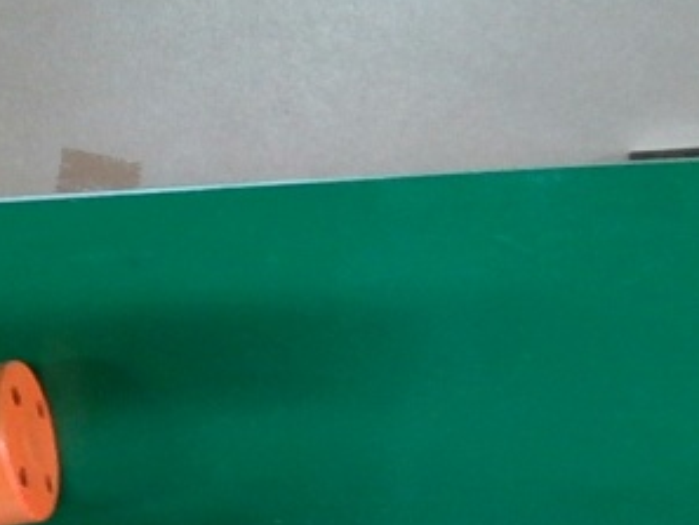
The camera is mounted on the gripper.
How distant is the spot at pixel (x=577, y=144) from the spot at pixel (x=365, y=210) in mm? Just the number.

109

Estimate how far from the lens the spot at pixel (x=365, y=210) is. Answer in mm. Just the number.

256

Would you say the spot at pixel (x=95, y=319) or the spot at pixel (x=516, y=76) is farther from the camera?

spot at pixel (x=516, y=76)

Do you think the spot at pixel (x=577, y=144) or the spot at pixel (x=278, y=196) is closer to the camera?

spot at pixel (x=278, y=196)

Quick check: how far is the spot at pixel (x=278, y=196) from the spot at pixel (x=516, y=76) in mm? Just the number.

115

How far is the spot at pixel (x=495, y=81) away from the spot at pixel (x=551, y=135) in mm? Just the number.

27

Camera distance of the spot at pixel (x=495, y=81) in mm? Just the number.

328

